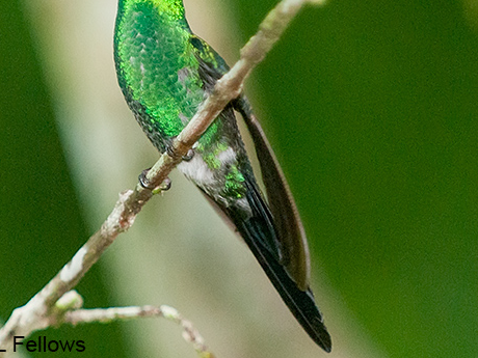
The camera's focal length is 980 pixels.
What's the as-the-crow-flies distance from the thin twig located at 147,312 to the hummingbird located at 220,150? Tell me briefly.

About 1.7 inches, straight-line.

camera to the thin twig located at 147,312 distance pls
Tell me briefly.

I'd say 9.0 inches.

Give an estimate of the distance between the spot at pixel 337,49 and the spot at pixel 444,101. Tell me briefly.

Somewhere around 1.2 inches.

